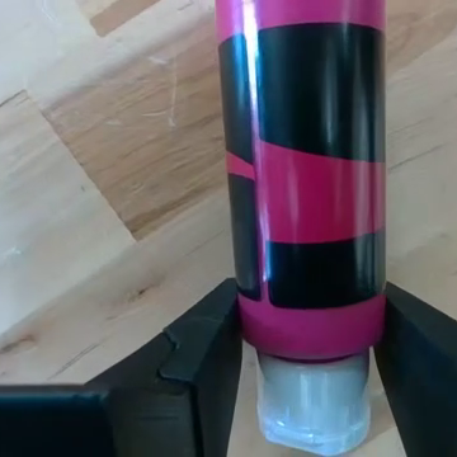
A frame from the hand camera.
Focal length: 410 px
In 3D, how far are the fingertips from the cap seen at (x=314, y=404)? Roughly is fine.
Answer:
I estimate 3 cm.
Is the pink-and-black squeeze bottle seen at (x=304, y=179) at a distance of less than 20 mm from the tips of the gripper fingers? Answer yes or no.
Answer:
no
